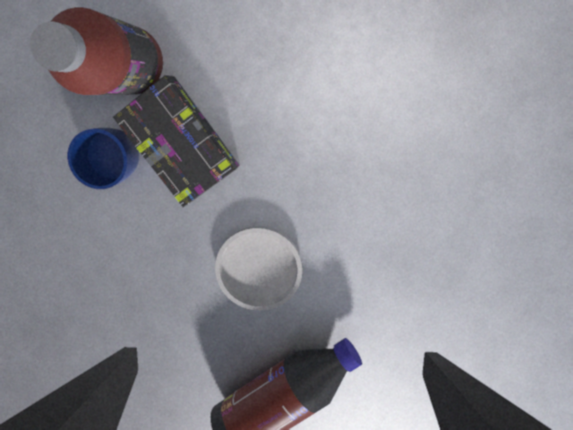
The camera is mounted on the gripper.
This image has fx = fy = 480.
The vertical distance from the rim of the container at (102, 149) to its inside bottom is 3.0 centimetres.
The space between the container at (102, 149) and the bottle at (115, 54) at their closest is 3.1 centimetres.
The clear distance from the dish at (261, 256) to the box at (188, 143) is 5.0 centimetres.
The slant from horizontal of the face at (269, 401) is 32°.
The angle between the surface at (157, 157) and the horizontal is 0°.
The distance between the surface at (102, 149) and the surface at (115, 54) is 13.3 centimetres.
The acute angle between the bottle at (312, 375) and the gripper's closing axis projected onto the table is 39°.
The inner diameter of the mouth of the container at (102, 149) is 4.8 centimetres.
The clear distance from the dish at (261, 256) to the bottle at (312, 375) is 4.8 centimetres.
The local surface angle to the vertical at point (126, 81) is 0°.
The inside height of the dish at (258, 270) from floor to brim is 1.0 centimetres.
